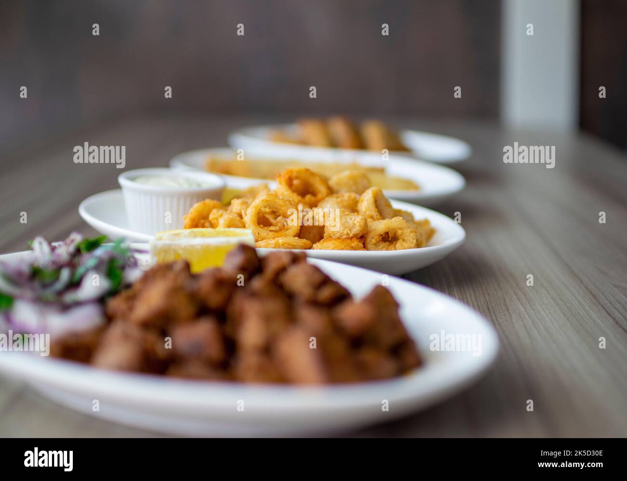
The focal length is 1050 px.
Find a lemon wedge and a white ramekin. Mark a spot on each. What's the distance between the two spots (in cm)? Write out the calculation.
Lemon wedge: at (198, 246), depth ≈ 59.0 cm
White ramekin: at (164, 198), depth ≈ 74.1 cm
Offset in the image plane ≈ 5.2 cm
Depth offset = 74.1 - 59.0 = 15.1 cm
Straight-line distance = sqrt(offset in the image plane^2 + depth offset^2) = sqrt(5.2^2 + 15.1^2) = 16.0 cm
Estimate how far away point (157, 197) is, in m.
0.739
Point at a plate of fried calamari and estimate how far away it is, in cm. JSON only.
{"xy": [311, 220], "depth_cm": 68.4}
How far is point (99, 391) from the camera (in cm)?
45.8
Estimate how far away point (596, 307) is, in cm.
62.9
